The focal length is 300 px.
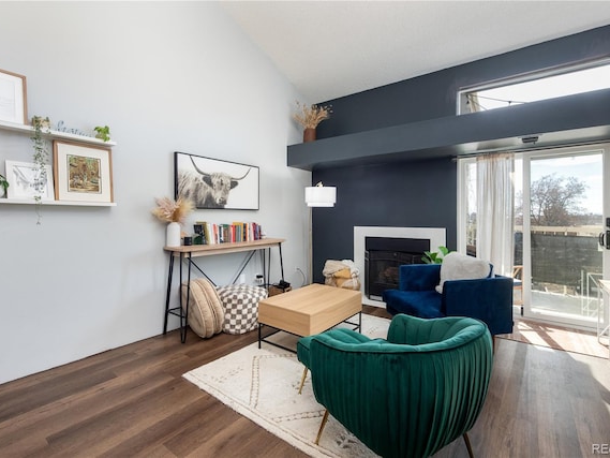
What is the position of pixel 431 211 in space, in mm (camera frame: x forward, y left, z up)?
(3991, -1716, 231)

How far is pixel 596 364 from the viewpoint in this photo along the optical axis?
2.35m

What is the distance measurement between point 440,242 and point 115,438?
12.1 feet

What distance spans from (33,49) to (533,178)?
486 cm

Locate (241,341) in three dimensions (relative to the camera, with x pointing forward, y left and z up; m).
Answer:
(2.95, 0.61, -1.09)

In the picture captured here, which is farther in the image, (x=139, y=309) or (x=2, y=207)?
(x=139, y=309)

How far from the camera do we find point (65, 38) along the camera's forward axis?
2.50m

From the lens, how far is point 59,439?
1690mm

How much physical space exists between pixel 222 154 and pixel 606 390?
161 inches

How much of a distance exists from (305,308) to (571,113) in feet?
9.41

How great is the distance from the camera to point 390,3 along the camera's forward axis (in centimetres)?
311

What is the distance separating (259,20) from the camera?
12.1ft

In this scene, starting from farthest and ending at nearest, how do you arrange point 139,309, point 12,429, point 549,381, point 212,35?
point 212,35, point 139,309, point 549,381, point 12,429

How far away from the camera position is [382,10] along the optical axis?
320 centimetres

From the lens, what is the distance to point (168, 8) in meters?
3.14

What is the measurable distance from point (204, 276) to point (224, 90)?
2252 mm

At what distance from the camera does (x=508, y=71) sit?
11.1 ft

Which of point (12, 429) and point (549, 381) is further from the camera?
point (549, 381)

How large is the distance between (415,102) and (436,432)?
4.03 m

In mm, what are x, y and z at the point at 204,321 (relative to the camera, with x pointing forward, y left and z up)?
(2942, 964, -888)

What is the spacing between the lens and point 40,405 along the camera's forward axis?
6.55 ft

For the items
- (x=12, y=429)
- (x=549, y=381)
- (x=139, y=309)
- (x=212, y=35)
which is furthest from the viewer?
(x=212, y=35)

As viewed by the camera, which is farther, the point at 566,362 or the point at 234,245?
the point at 234,245
